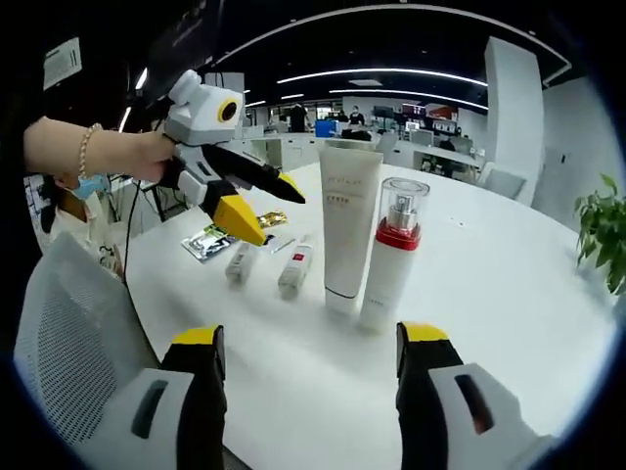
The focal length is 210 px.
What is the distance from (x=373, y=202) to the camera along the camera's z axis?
172mm

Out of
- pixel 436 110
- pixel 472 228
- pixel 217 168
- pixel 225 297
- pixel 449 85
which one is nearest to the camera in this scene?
pixel 217 168

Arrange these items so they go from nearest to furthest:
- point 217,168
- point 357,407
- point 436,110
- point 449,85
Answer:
point 357,407, point 217,168, point 449,85, point 436,110

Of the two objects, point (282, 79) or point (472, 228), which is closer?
point (472, 228)

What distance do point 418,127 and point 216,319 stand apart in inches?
215.58

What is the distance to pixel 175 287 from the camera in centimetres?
28.7

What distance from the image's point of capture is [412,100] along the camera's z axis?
185.64 inches

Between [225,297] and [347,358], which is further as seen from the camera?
[225,297]

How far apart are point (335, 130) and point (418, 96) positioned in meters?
4.365

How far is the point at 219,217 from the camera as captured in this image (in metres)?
0.144

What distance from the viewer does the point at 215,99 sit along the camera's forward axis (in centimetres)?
15.5

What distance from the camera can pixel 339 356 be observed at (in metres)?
0.194

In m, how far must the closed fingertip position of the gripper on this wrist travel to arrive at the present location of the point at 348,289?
0.103

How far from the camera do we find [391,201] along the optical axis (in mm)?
156

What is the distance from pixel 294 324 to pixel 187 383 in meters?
0.194

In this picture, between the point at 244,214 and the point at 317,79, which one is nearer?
the point at 244,214

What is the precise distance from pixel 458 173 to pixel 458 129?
349.1 cm

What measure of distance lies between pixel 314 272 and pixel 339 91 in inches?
253.83

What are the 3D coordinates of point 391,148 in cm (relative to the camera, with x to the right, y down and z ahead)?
(83.0, -89.0, 184.8)

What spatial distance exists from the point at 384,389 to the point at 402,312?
0.361 ft

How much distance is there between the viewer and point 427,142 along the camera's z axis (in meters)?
2.784

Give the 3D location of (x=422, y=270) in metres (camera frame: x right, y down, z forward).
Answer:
(0.187, 0.058, 0.305)

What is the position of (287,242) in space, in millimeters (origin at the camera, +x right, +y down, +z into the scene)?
(-44, 12, 395)

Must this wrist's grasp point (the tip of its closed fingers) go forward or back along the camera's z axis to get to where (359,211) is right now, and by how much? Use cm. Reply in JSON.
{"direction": "forward", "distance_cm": 5.1}

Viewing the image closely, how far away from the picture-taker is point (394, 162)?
2107mm

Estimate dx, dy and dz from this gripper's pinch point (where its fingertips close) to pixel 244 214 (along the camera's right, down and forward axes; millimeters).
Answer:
(-58, -71, 15)

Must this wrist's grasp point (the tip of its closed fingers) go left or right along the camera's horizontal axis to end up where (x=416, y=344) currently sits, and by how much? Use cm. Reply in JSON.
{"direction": "right", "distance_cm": 3.4}
